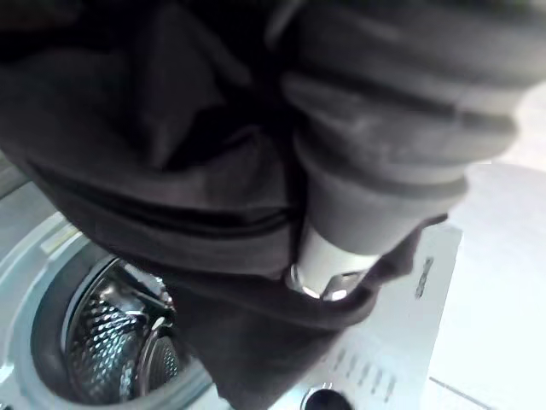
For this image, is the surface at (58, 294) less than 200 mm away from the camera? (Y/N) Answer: N
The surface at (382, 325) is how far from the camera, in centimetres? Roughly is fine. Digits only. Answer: 27
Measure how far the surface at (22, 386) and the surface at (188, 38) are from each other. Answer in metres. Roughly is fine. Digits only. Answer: 0.44
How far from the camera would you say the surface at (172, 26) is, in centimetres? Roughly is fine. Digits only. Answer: 6
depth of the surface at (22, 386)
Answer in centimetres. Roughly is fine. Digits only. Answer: 29
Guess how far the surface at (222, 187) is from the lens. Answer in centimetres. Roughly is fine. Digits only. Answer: 7
